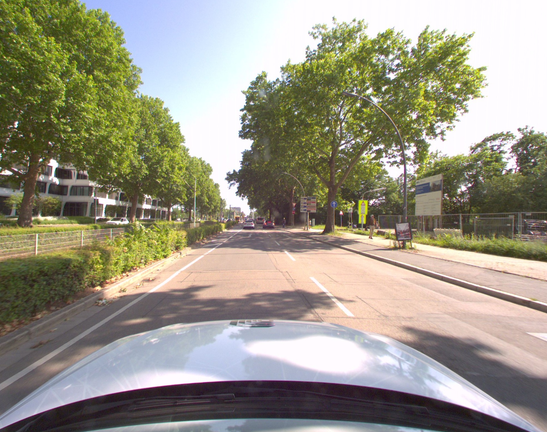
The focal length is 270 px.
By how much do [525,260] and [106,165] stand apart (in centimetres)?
3494

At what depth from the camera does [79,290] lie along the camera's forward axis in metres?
4.83

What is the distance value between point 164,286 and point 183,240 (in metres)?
6.05

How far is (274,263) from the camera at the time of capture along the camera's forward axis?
9.78m

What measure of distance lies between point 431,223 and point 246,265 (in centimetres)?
2848

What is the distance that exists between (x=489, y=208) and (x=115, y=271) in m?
31.4

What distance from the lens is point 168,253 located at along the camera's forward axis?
9.93m

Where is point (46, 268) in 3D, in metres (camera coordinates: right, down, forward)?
(-3.66, 0.84, 3.95)

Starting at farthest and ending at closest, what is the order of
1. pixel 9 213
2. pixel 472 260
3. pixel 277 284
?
pixel 9 213 > pixel 472 260 > pixel 277 284

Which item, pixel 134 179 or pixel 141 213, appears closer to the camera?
pixel 134 179

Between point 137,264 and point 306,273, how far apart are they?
4.99 m

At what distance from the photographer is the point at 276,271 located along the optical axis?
8.19m

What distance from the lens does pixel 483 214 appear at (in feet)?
89.9

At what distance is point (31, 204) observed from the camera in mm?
24956

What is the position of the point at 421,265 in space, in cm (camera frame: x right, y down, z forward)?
(517, 173, 1003)

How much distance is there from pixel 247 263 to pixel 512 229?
2656 cm

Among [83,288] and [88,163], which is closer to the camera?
[83,288]

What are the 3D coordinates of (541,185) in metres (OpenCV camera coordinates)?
(23.29, -2.59, 26.07)

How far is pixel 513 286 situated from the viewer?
7.06 m

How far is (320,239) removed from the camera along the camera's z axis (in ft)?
74.4

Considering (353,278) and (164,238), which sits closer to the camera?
(353,278)

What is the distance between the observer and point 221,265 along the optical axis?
9307 millimetres

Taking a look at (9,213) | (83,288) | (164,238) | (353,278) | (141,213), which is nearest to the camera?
(83,288)
